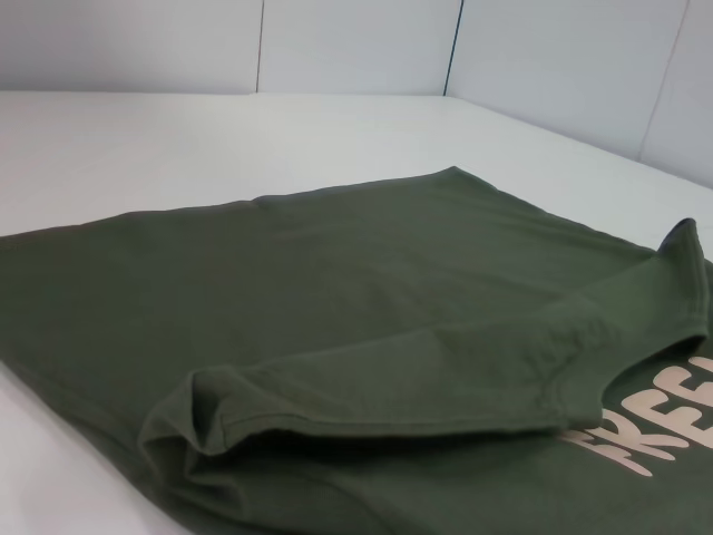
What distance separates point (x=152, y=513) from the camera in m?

0.260 m

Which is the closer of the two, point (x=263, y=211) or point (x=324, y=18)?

point (x=263, y=211)

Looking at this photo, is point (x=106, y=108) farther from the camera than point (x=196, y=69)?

no

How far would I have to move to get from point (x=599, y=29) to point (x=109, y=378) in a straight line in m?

0.914 m

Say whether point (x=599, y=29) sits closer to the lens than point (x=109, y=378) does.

no

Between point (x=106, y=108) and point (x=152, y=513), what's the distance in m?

0.643 m

